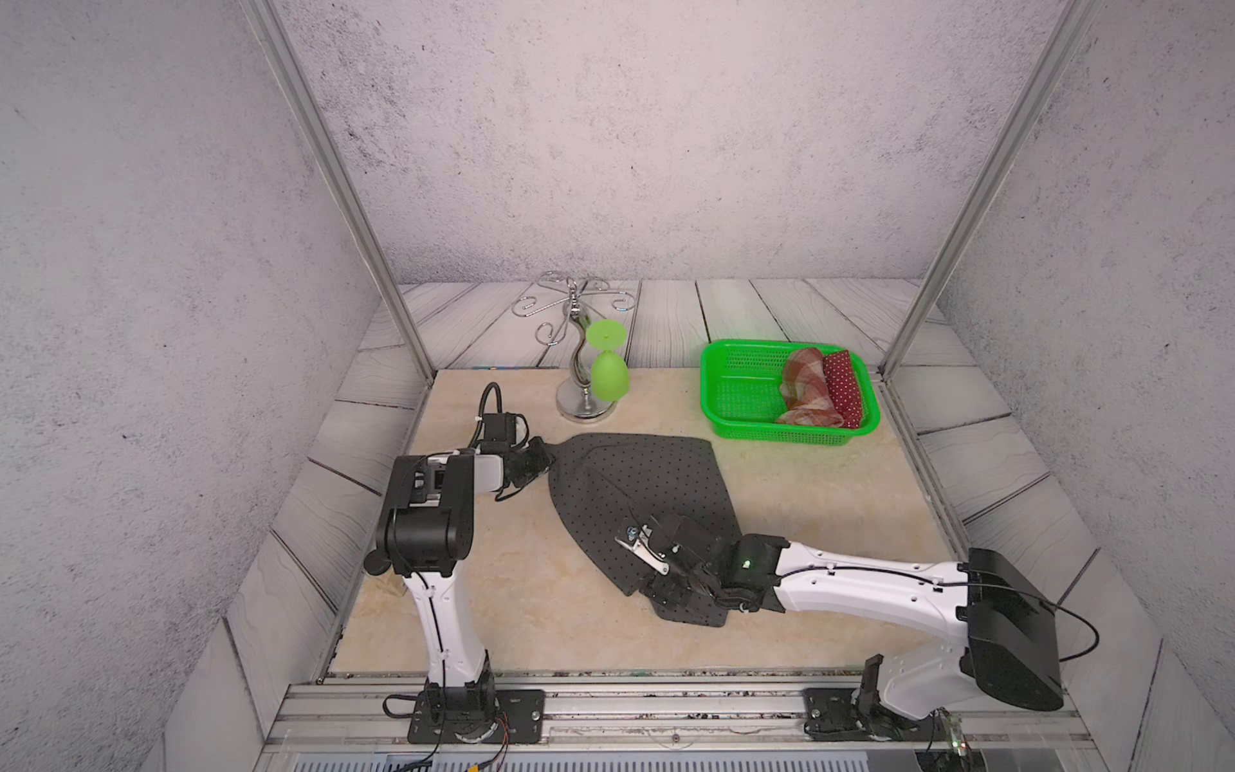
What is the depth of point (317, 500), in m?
0.835
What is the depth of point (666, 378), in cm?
123.5
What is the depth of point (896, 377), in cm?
125.2
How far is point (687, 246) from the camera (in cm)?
102.6
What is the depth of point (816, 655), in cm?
80.7
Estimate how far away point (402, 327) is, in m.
1.132
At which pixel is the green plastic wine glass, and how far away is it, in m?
(608, 379), 0.991 m
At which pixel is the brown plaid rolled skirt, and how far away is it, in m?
(805, 387), 1.062 m
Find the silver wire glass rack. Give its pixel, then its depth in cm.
(576, 403), 116.7 cm
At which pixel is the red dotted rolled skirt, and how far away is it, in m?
(842, 386), 1.071 m
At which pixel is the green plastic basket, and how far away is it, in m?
(741, 397), 1.179 m
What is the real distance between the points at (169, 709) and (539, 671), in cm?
46.5
